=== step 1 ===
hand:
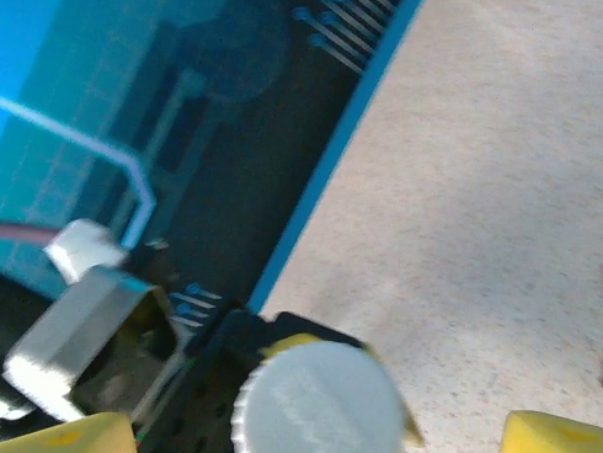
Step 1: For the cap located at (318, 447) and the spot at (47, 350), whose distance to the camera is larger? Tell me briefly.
Probably the spot at (47, 350).
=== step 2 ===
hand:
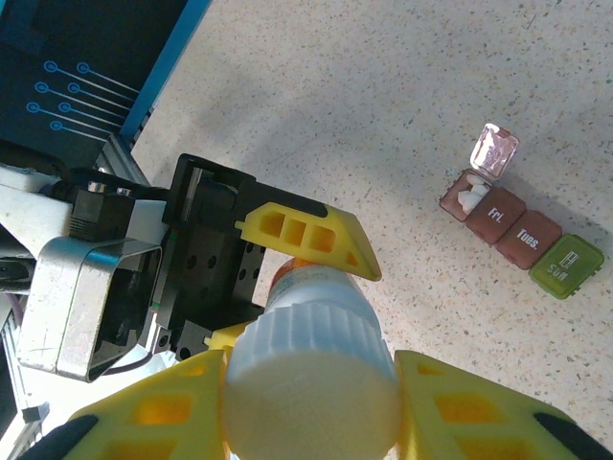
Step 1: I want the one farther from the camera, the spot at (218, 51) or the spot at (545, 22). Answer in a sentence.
The spot at (218, 51) lies farther out.
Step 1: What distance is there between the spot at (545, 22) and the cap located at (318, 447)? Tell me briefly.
Looks like 504mm.
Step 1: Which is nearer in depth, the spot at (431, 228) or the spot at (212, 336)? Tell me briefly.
the spot at (212, 336)
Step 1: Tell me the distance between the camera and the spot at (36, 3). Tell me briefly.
Close to 603mm.
